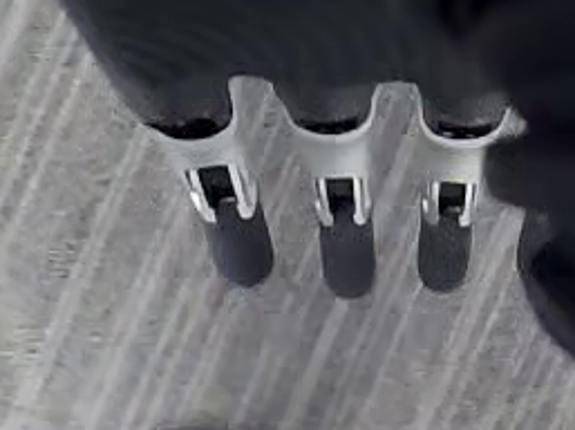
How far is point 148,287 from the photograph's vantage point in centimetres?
55.6

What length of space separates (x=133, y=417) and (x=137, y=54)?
0.501m

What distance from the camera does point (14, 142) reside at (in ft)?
1.855

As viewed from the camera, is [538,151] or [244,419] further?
[244,419]

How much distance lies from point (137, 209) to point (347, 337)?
0.606 ft

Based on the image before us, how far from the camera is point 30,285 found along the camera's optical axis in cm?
55.5

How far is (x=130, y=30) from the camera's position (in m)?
0.084

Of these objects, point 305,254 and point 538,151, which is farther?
point 305,254

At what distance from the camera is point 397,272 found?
56.0cm

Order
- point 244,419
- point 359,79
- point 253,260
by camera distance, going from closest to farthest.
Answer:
1. point 359,79
2. point 253,260
3. point 244,419

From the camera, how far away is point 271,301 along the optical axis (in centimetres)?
55.7

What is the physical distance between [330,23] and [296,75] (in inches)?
0.46

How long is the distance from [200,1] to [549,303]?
46 millimetres

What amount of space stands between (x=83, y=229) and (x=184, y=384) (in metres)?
0.135

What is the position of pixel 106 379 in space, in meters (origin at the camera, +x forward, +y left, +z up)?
(0.549, 0.133, -0.126)

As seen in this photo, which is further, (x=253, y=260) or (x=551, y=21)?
(x=253, y=260)

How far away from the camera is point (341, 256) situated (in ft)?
0.779

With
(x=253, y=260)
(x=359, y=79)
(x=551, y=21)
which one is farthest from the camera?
(x=253, y=260)

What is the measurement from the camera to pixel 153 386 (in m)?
0.550

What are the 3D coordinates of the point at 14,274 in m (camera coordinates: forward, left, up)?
(0.555, 0.190, -0.047)

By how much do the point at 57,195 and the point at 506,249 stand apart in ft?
1.146

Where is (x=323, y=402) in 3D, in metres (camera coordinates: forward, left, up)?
(0.550, -0.027, -0.152)

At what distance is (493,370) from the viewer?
1.822 feet
